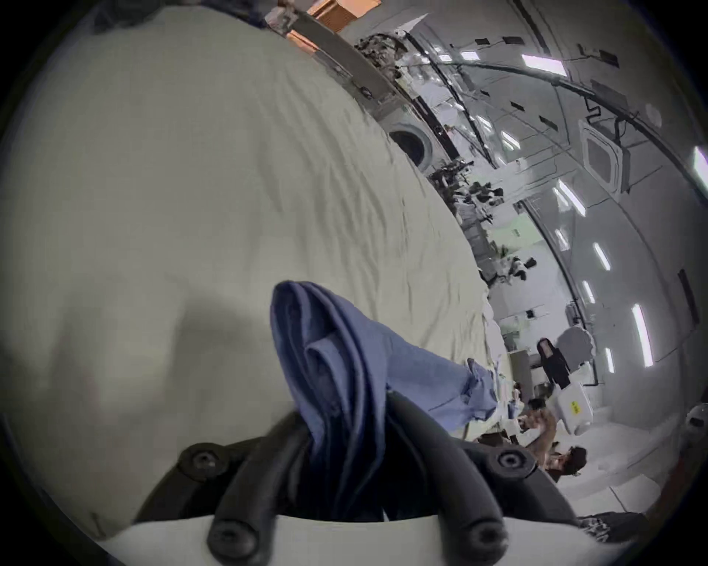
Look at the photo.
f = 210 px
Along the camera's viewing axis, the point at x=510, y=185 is 199 inches out.
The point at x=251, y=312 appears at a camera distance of 6 inches.
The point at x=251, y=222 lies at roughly 7 inches from the camera.
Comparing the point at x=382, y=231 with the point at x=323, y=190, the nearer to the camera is the point at x=323, y=190.
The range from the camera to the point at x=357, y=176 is 14 inches.
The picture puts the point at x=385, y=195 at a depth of 17 inches.
